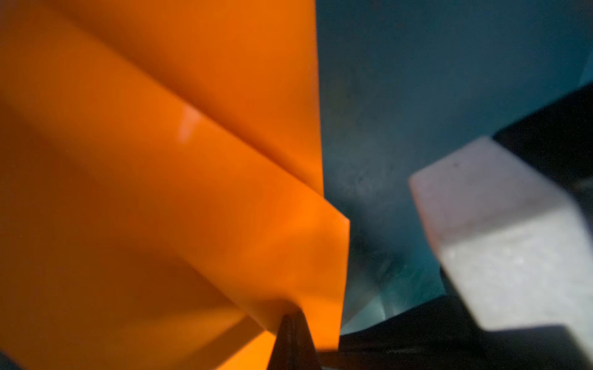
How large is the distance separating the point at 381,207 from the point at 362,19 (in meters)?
0.083

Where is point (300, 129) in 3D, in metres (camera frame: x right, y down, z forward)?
(0.003, -0.023, 0.076)

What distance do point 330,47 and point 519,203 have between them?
6.7cm

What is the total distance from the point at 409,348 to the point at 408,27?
0.445 feet

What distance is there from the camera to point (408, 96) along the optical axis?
10.3cm

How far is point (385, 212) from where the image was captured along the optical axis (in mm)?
124

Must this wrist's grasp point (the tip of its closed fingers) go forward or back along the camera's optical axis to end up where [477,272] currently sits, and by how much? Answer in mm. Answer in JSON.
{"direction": "back", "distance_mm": 55}

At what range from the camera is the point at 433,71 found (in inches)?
4.24

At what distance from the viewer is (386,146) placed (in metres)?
0.106

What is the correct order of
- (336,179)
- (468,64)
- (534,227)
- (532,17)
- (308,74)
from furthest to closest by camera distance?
(532,17), (468,64), (336,179), (308,74), (534,227)

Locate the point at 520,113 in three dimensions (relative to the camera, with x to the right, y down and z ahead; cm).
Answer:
(22.1, -7.9, 20.2)

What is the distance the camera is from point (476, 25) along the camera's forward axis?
0.116 metres

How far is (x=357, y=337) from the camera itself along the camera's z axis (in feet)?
0.371

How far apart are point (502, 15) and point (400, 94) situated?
0.328 ft

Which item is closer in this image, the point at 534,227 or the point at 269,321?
the point at 534,227

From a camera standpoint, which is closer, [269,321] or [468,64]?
[269,321]

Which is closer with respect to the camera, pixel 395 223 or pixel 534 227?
pixel 534 227

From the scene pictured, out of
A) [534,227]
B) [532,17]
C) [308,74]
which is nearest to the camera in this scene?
[534,227]

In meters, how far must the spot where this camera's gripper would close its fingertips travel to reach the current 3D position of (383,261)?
0.078

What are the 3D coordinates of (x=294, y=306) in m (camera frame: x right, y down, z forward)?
(0.001, 0.045, 0.093)

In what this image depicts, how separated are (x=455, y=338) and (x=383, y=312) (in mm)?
80

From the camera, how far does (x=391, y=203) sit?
0.124 m

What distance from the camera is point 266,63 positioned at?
6.0 cm

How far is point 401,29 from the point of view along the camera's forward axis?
0.288ft

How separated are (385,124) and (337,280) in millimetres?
77

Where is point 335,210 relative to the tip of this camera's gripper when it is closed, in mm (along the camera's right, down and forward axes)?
(20, -46, 0)
